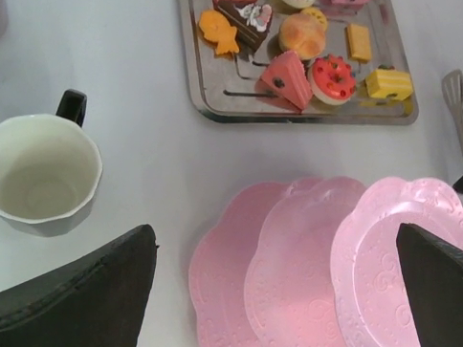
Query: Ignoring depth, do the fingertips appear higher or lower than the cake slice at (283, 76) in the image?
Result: lower
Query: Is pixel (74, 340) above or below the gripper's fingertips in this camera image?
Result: below
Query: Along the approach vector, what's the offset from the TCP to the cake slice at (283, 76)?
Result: about 35.1 centimetres
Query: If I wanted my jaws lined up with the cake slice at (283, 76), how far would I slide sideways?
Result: 0.5 centimetres to the right
